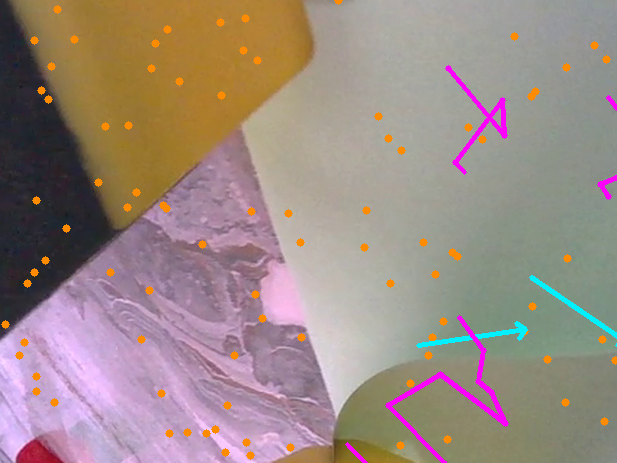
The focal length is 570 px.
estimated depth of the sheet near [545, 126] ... 2.8 inches
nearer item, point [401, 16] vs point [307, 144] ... Point [401, 16]
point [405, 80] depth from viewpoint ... 3.3 inches
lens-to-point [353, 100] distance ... 3.6 inches
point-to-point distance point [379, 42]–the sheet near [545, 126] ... 1.1 inches
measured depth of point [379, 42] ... 3.3 inches
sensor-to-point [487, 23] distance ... 2.8 inches
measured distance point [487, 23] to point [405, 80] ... 0.6 inches
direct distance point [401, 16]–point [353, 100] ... 0.6 inches
